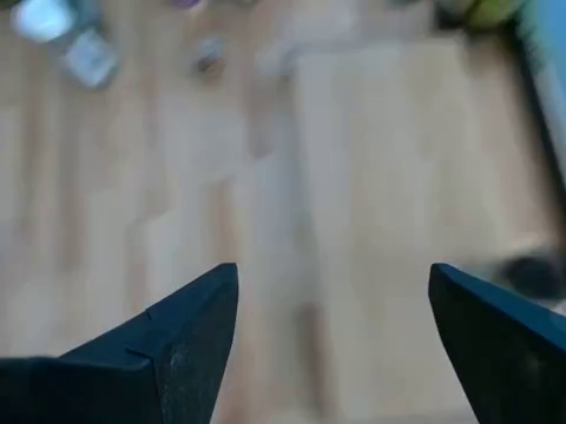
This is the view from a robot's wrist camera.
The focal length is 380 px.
<question>Tell which is farther away: the surface at (384, 47) or the surface at (183, 311). Reply in plain English.</question>
<answer>That would be the surface at (384, 47).</answer>
<question>farther from camera: the surface at (374, 189) or the surface at (277, 85)? Reply in plain English.</question>
<answer>The surface at (277, 85) is further away.</answer>
<question>Tell me the distance between the camera and the surface at (313, 292). (Unit: m) Reply in plain English.</question>
<answer>Somewhere near 0.424m.</answer>
<question>What depth does the camera see the surface at (101, 313) at in m? Reply in plain English.</question>
<answer>Approximately 0.435m.</answer>
